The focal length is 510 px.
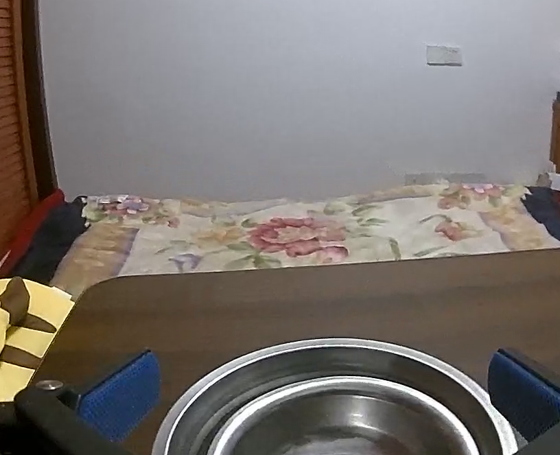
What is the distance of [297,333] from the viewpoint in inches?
17.57

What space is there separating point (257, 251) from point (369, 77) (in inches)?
49.14

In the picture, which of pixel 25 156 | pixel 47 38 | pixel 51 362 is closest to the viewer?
pixel 51 362

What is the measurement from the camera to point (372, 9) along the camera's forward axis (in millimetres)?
2074

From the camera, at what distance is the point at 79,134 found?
2.24 m

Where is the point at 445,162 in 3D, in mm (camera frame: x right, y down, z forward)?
(775, -306, 2317)

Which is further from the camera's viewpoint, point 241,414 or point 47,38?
point 47,38

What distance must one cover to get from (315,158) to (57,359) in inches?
77.08

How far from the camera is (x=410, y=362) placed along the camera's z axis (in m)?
0.28

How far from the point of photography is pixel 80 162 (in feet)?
7.48

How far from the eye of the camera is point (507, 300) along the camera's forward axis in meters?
0.47

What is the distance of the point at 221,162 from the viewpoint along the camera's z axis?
229.4cm

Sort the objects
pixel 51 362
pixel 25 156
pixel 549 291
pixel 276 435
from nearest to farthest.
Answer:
pixel 276 435 < pixel 51 362 < pixel 549 291 < pixel 25 156

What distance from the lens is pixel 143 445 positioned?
32.1 cm

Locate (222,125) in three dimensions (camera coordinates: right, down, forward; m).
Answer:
(-0.257, -0.451, 2.239)

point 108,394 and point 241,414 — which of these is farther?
point 241,414

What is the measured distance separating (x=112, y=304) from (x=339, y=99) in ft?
6.12

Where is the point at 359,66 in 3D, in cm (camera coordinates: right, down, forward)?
(33.9, -70.9, 216.0)

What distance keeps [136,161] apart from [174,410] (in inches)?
85.05

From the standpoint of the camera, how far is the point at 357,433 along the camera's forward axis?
26.4 cm

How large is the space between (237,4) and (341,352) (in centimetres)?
205.2

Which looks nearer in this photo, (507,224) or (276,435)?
(276,435)

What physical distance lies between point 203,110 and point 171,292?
1.79 meters
